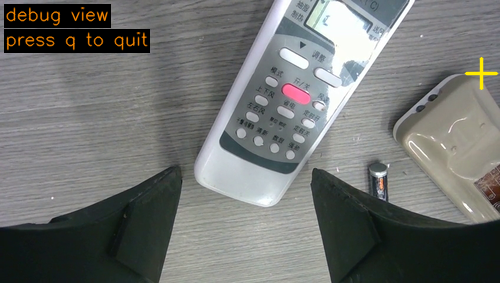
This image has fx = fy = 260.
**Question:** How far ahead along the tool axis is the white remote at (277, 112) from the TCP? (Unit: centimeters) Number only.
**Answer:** 0.8

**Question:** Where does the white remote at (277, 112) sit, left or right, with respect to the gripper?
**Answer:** right

